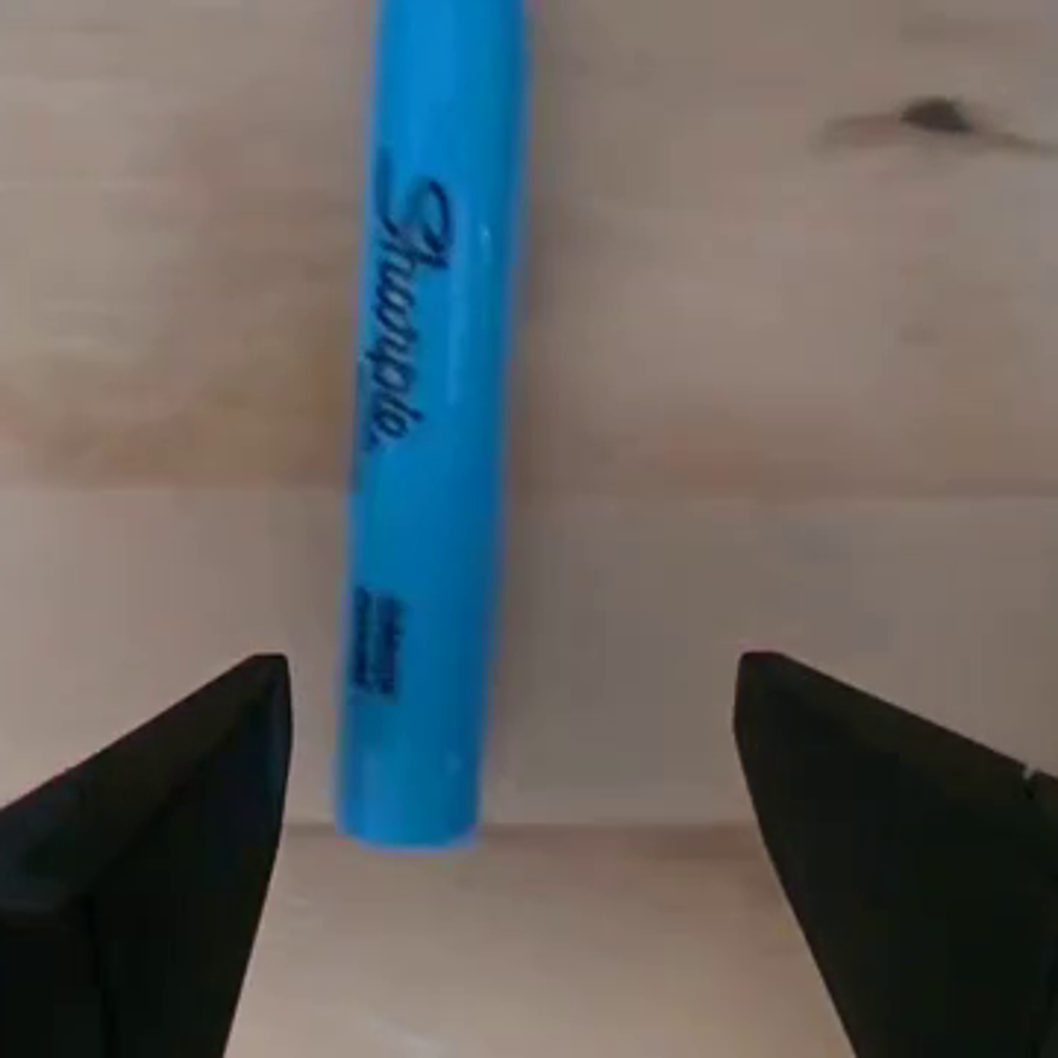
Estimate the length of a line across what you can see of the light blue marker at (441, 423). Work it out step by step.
True span ≈ 1.7 cm
Edges: (353, 419), (503, 427)
Apparent span = √((503 − 353)² + (427 − 419)²) = 150 px
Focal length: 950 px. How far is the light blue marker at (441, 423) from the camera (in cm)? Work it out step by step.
Distance = focal length × true span ÷ apparent span = 950 × 1.7 ÷ 150 = 10.8 cm
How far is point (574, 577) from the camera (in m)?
0.130
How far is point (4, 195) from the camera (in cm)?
11.9
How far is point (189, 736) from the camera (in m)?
0.081
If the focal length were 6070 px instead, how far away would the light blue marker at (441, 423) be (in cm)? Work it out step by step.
Distance = focal length × true span ÷ apparent span = 6070 × 1.7 ÷ 150 = 68.8 cm
